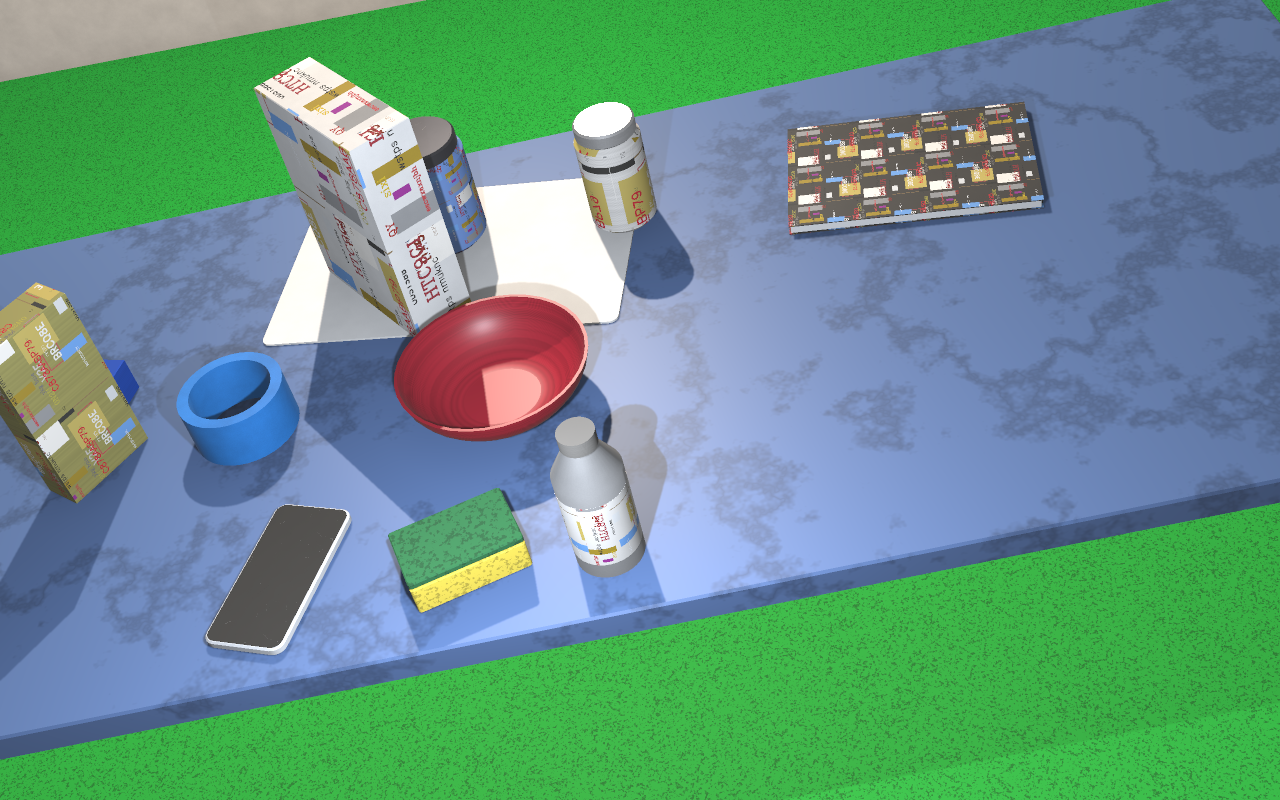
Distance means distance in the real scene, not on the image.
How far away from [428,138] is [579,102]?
77.08 inches

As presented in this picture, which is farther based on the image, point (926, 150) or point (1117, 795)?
point (1117, 795)

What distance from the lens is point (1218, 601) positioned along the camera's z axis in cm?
216.4

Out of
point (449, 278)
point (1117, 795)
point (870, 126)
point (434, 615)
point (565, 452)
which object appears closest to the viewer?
point (565, 452)

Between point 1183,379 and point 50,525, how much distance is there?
0.97 m

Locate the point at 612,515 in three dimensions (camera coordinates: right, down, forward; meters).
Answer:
(-0.021, 0.087, 1.159)

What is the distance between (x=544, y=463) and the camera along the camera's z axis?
1306 millimetres

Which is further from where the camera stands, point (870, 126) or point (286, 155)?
point (870, 126)

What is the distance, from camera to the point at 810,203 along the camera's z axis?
1.48m

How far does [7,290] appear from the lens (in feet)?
5.38

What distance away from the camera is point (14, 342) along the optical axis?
127.6 cm

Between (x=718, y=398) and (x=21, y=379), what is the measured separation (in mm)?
586

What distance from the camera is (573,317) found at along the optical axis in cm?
136.2

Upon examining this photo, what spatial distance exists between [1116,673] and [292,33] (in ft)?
8.71

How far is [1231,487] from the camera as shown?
1154mm

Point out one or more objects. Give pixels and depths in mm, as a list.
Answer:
- book (912,169): 1487 mm

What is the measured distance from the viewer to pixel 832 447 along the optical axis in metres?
1.26

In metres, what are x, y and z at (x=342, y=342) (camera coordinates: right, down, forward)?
(-0.284, -0.055, 1.473)
